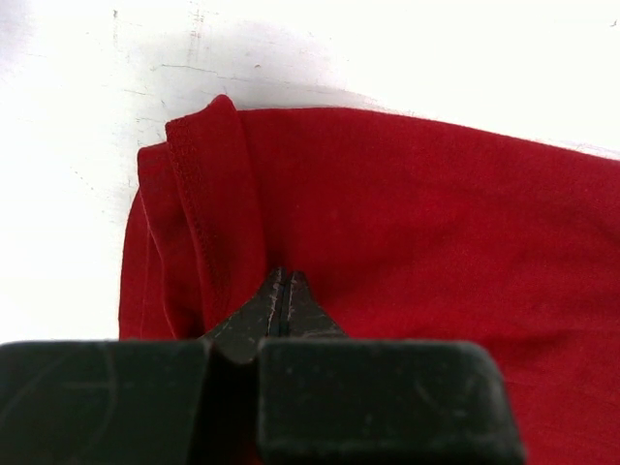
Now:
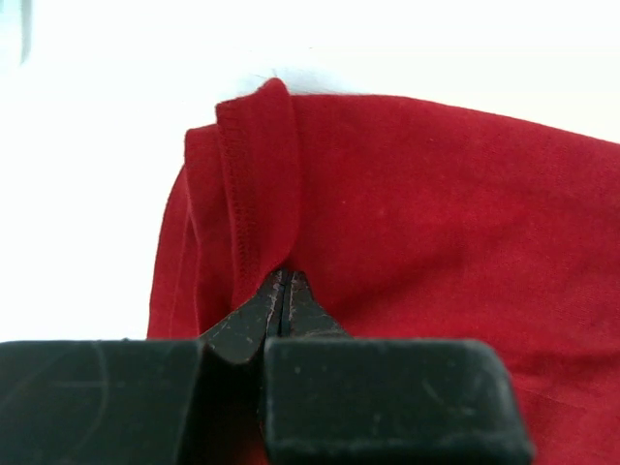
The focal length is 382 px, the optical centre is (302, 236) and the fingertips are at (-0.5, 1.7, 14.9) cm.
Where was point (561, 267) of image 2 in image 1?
[501, 258]
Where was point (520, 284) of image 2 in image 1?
[467, 276]
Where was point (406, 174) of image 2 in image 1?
[353, 180]
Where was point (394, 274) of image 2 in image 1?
[350, 272]
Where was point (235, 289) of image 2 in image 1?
[206, 300]
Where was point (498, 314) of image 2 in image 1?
[449, 304]
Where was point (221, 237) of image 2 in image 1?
[183, 251]
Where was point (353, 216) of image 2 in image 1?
[306, 220]
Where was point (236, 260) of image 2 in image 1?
[204, 272]
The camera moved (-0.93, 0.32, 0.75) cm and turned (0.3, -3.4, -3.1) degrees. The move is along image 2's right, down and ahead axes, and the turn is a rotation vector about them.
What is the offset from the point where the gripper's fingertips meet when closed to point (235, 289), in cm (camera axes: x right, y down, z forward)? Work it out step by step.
In image 1: (206, 300)
Lens distortion: too large to triangulate
Estimated depth ≈ 14.1 cm
Right of the camera = (x - centre x) × depth / focal length = (235 - 302) × 14.1 / 382 = -2.5 cm
Down from the camera = (y - centre y) × depth / focal length = (289 - 236) × 14.1 / 382 = 2.0 cm
From the fingertips = (right, down, depth) - fingertips = (-2.5, 2.0, 14.1) - (-0.5, 1.7, 14.9) = (-2.0, 0.3, -0.8) cm
Is that point where the fingertips would close? yes
